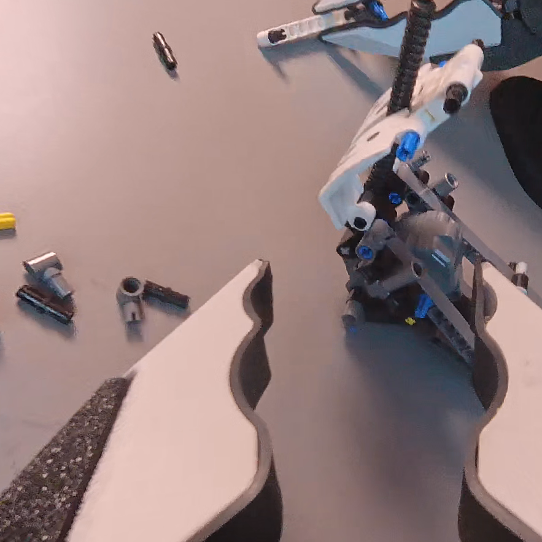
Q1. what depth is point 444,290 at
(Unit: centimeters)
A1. 18.0 centimeters

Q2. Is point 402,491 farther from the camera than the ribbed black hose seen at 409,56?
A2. Yes

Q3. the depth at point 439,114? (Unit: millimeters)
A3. 145 millimeters

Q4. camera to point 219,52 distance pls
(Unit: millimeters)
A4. 265 millimeters

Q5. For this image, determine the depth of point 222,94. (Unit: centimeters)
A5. 25.3 centimeters

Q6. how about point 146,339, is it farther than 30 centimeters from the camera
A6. No

